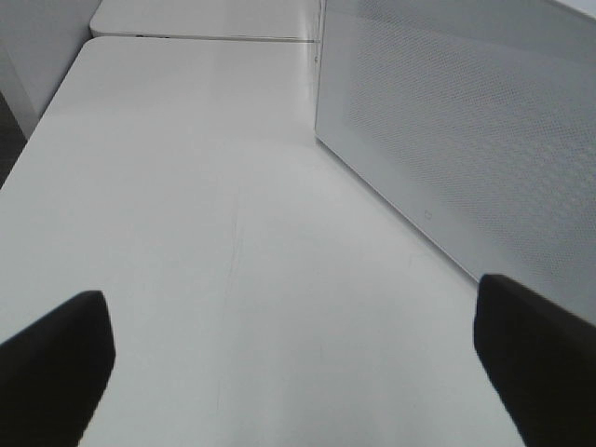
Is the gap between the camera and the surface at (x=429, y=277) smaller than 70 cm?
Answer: Yes.
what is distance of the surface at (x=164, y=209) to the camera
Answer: 48.0 cm.
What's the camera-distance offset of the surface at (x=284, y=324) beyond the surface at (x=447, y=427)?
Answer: 5.3 cm.
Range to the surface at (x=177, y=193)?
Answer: 49.7 cm.
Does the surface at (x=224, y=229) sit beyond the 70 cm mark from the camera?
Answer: No.
